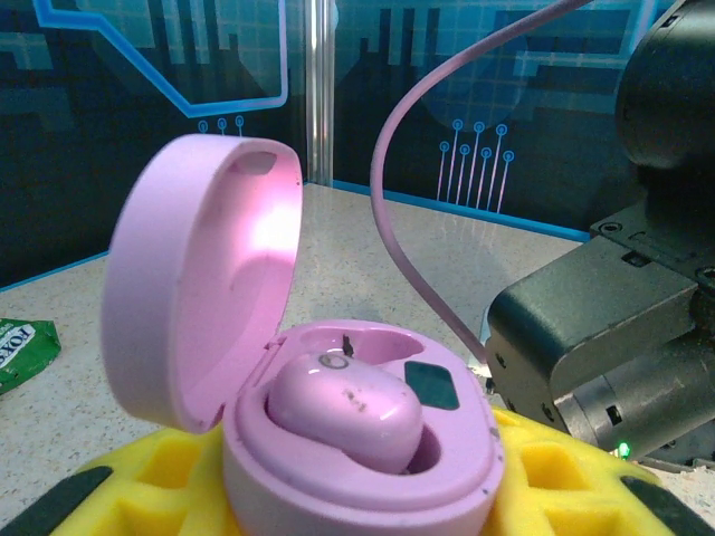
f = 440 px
closest between the point at (335,265) and the point at (563,40)	The point at (335,265)
estimated depth of the point at (603,170)	24.9 inches
the point at (288,124) observed depth	31.5 inches
closer to viewer the point at (689,466) vs the point at (703,308)	The point at (703,308)
depth reading for the point at (469,146)	28.5 inches
measured distance the point at (603,170) to the point at (288,124)	20.8 inches
